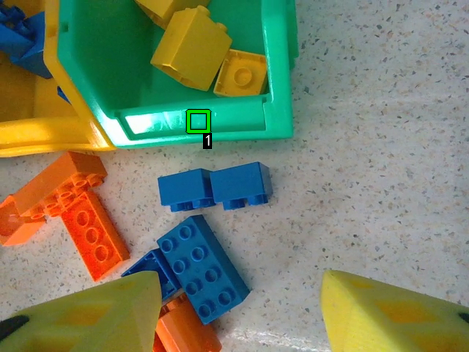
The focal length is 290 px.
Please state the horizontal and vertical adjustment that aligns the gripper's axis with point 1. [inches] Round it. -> Left by 1 inch, up by 1 inch
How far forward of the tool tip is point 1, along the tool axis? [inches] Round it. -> ~4 inches
